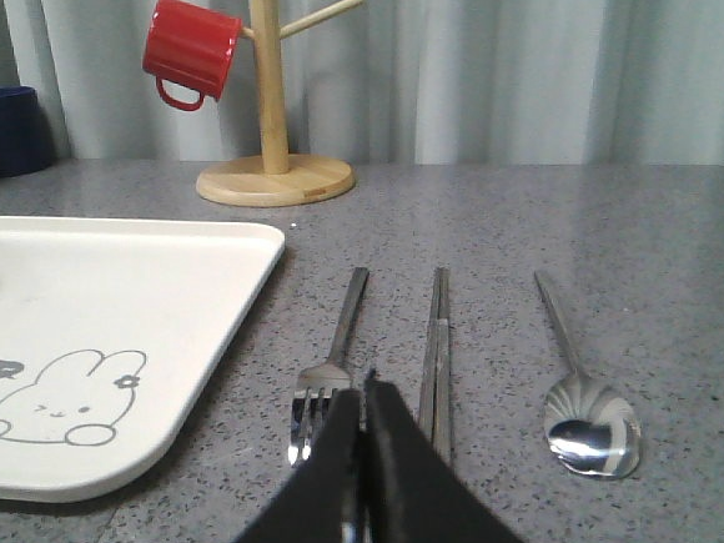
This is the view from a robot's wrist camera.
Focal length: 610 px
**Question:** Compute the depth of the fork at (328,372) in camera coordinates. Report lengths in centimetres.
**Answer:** Roughly 27.0 centimetres from the viewpoint.

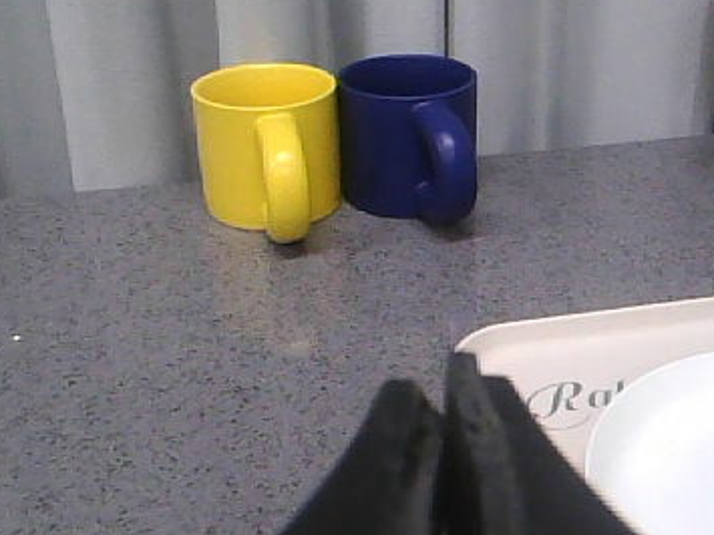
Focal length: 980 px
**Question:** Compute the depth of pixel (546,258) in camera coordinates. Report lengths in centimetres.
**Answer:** Roughly 56.6 centimetres from the viewpoint.

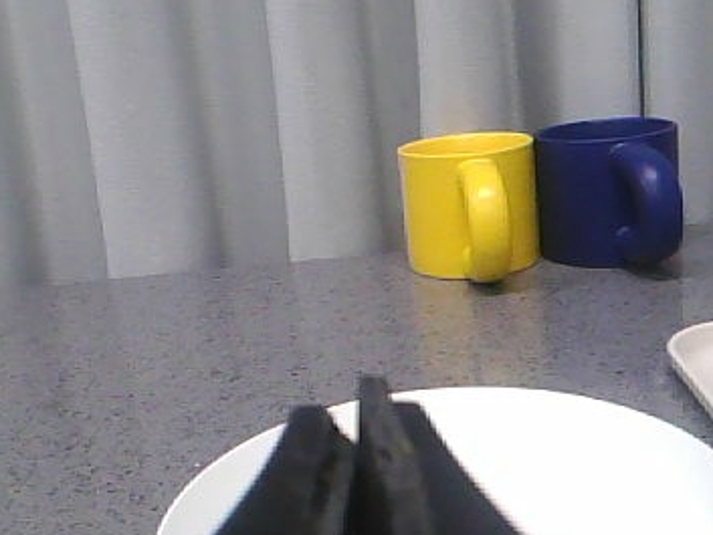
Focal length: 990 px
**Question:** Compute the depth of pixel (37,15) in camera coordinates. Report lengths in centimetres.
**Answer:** Roughly 69.8 centimetres from the viewpoint.

